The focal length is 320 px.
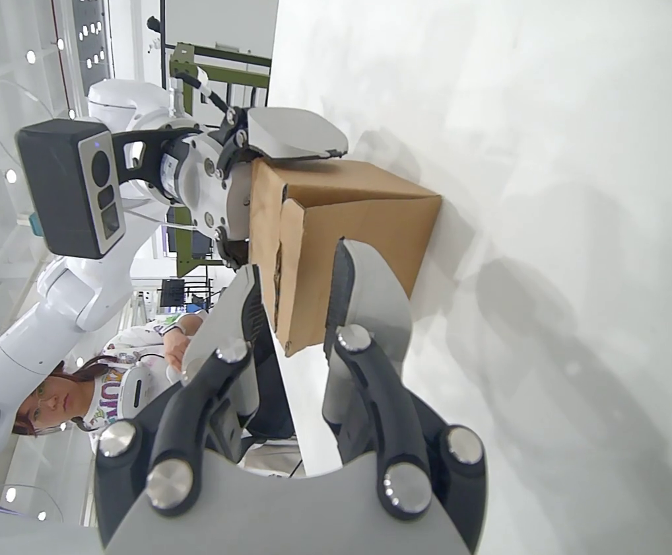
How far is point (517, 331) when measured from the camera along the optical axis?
0.419 feet

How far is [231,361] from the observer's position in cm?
8.2

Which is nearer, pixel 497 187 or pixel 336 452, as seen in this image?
pixel 497 187

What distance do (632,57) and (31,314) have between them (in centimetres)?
67.6

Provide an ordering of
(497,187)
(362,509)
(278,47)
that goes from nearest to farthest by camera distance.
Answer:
(362,509), (497,187), (278,47)

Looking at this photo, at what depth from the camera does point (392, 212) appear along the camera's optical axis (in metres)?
0.146

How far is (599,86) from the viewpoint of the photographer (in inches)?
3.67

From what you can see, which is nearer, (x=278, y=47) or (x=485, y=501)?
(x=485, y=501)

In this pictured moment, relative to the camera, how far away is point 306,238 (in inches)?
5.10

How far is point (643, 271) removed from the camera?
89mm

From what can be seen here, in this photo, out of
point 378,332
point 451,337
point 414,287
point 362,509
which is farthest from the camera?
point 414,287

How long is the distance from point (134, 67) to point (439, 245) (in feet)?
20.108

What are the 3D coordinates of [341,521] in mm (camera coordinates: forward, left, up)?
(55, -1, -43)

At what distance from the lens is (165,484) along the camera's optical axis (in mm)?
53

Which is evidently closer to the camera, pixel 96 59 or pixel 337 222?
pixel 337 222

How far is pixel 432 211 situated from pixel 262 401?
81.5 centimetres

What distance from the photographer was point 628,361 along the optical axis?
0.094 meters

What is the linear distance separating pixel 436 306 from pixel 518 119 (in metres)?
0.092

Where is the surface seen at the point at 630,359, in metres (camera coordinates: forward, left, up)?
(0.093, -0.086, -0.024)

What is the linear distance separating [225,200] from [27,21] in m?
6.647

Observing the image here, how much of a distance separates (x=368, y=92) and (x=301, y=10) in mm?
191

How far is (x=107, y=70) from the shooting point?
14.666 ft

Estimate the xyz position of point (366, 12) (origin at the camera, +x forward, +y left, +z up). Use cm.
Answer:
(20.6, -2.3, 18.6)
